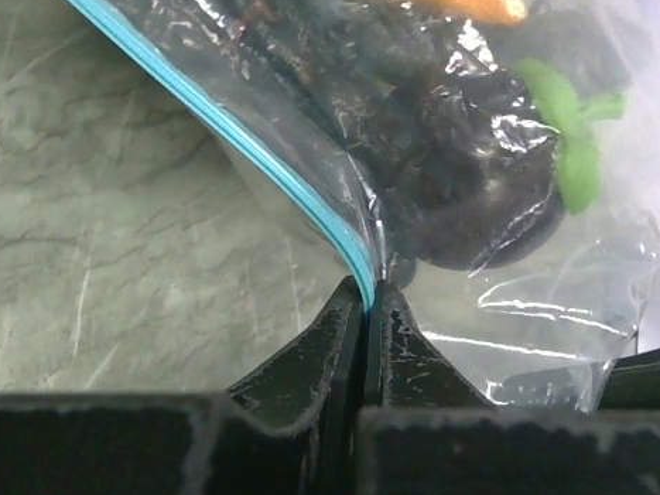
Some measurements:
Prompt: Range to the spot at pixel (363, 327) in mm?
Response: Looks like 112 mm.

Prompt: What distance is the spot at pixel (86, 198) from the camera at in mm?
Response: 225 mm or so.

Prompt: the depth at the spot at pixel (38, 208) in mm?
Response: It's 216 mm away.

